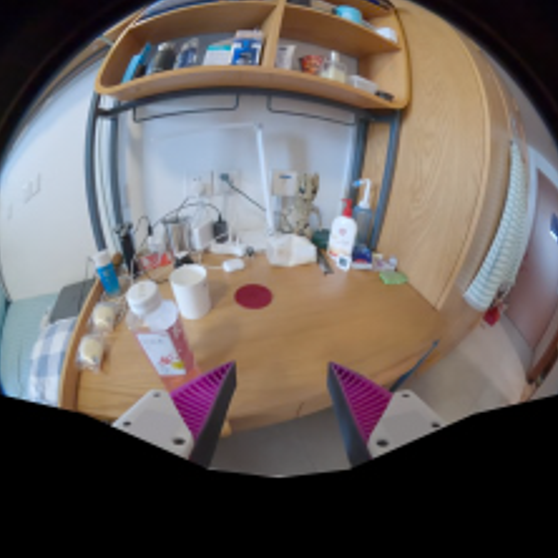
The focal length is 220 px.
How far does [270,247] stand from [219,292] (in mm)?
199

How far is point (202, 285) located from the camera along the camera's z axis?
39.9 centimetres

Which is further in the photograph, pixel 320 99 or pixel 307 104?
pixel 307 104

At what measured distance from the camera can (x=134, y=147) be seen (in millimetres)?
476

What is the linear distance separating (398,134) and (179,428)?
2.505 feet

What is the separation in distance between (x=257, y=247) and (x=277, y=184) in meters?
0.21

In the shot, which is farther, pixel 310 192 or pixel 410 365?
pixel 310 192

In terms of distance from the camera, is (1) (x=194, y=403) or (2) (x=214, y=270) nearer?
(1) (x=194, y=403)

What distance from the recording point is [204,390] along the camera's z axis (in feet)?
0.36

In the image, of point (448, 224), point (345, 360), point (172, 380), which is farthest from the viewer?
point (448, 224)

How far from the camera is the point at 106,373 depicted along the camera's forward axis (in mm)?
280

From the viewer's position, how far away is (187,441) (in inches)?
2.45

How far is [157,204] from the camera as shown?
0.61 meters

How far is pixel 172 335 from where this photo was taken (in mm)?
219

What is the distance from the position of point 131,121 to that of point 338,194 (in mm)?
799

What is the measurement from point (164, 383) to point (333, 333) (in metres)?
0.32

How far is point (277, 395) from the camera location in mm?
310

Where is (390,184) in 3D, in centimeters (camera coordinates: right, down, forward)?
(35.1, -29.6, 58.1)

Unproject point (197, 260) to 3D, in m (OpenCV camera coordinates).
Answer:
(-0.240, -0.055, 0.614)

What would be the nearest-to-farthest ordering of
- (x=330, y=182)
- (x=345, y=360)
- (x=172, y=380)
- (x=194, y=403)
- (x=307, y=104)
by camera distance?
(x=194, y=403) → (x=172, y=380) → (x=345, y=360) → (x=307, y=104) → (x=330, y=182)

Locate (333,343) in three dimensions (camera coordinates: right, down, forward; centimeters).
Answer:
(10.4, 12.3, 40.2)

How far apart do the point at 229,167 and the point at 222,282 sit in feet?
1.23

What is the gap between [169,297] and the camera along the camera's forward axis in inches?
18.58
